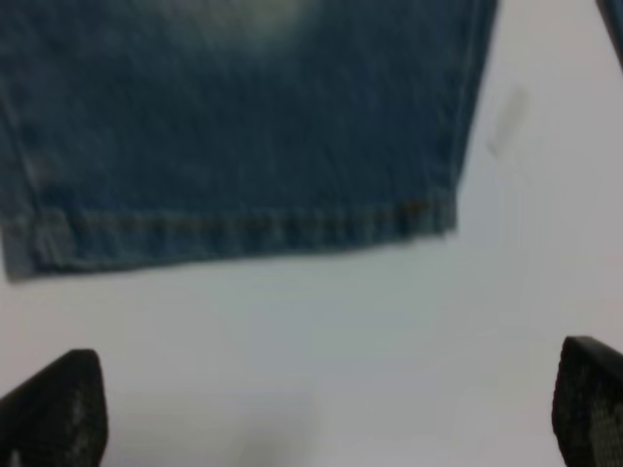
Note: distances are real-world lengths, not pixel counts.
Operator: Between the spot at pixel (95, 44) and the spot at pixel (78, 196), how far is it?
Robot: Roughly 0.055 m.
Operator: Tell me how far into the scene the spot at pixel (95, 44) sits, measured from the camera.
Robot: Roughly 0.209 m.
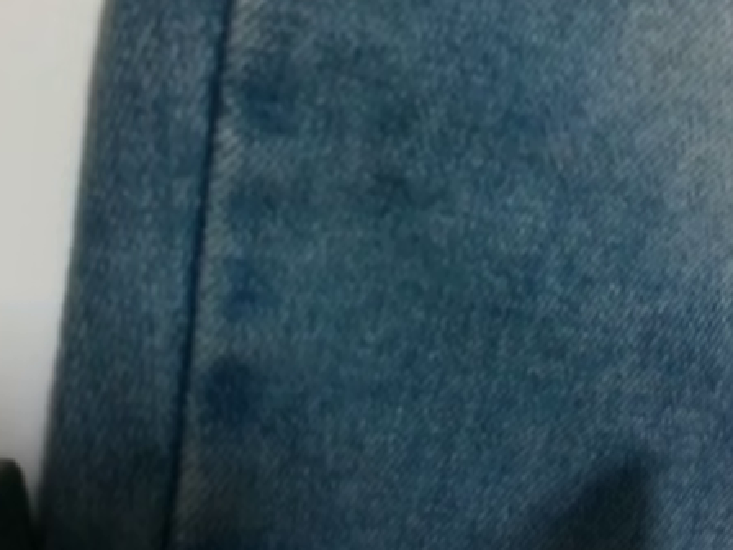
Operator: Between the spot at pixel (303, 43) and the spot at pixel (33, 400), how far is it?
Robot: Roughly 0.049 m.
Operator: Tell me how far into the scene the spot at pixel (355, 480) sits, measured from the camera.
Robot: Roughly 0.119 m.
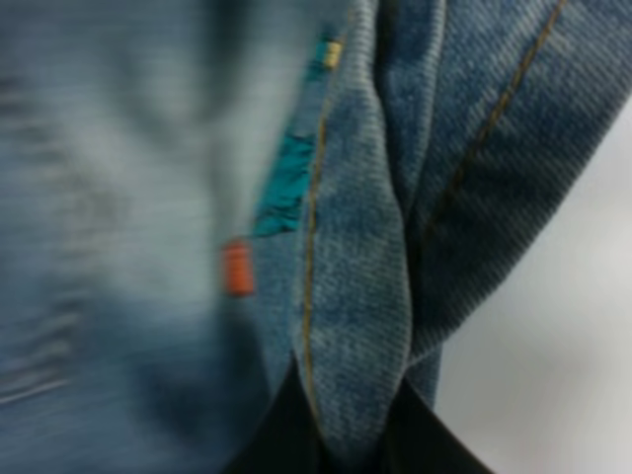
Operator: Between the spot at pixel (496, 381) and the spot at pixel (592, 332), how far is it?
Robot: Roughly 0.054 m.
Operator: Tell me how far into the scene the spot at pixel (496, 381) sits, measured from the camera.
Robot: Roughly 0.274 m.
